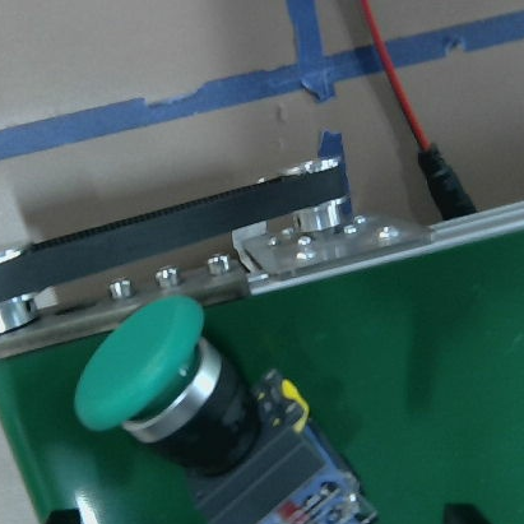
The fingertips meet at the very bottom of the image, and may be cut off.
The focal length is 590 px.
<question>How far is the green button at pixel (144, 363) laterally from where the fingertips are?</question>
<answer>Close to 28 mm left.</answer>
